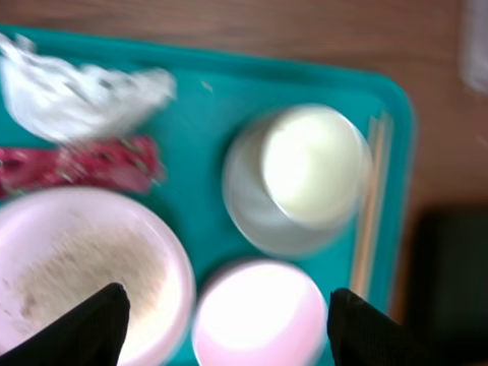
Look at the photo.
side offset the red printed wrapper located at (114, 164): 8.9 cm to the left.
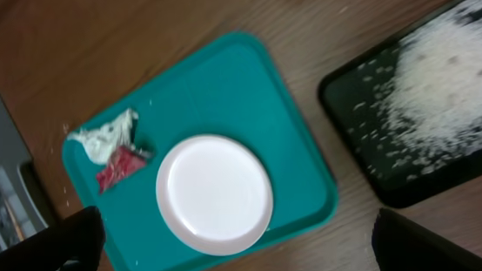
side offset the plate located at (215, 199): 3.6 cm to the left.
